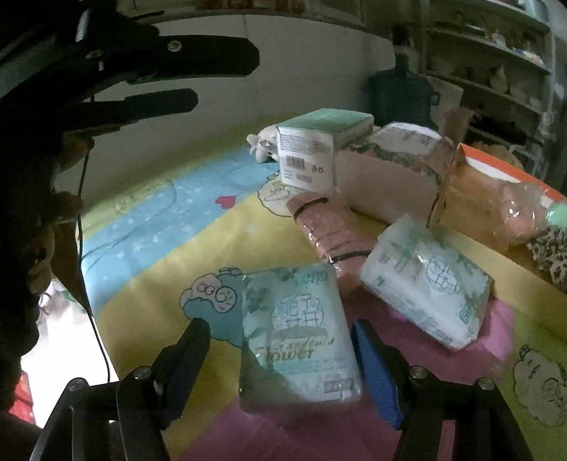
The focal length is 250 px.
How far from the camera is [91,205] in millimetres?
310

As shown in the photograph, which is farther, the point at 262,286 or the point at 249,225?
the point at 249,225

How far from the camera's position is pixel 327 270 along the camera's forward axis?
0.129 metres

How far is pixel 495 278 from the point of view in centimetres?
11.9

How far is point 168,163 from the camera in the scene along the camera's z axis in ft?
1.214

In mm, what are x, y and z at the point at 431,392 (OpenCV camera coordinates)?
(47, 50, 56)

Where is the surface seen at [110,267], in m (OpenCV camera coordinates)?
(-0.162, 0.031, 0.191)

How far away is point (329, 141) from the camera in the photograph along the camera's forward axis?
0.197 metres

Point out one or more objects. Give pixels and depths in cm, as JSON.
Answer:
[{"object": "tissue pack", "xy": [297, 337], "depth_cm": 10.0}, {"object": "rolled pink towel", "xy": [331, 232], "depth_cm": 16.7}]

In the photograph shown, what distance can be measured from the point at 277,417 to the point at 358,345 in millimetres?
53

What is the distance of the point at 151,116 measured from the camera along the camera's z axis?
144 millimetres

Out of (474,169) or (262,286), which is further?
(474,169)

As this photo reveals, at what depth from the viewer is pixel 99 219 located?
0.876 ft

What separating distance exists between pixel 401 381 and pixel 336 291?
0.059 m

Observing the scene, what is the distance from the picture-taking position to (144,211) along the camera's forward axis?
0.259 metres

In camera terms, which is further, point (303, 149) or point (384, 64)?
point (384, 64)

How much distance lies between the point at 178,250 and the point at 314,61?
65.6 cm

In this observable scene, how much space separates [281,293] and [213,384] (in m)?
0.063
